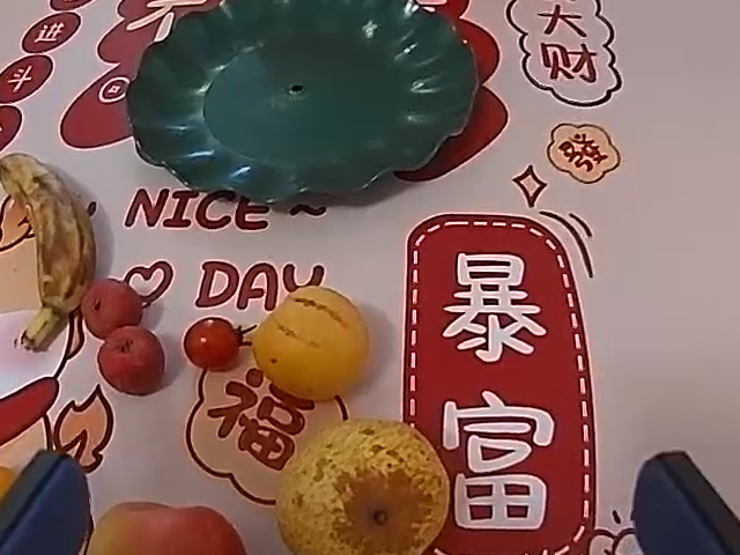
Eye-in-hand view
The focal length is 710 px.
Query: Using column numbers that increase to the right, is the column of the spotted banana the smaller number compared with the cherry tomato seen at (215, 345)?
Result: Yes
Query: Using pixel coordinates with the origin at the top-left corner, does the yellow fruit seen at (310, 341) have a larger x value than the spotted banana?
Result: Yes
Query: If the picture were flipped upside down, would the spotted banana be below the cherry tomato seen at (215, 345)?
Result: Yes
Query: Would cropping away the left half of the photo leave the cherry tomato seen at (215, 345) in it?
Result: No
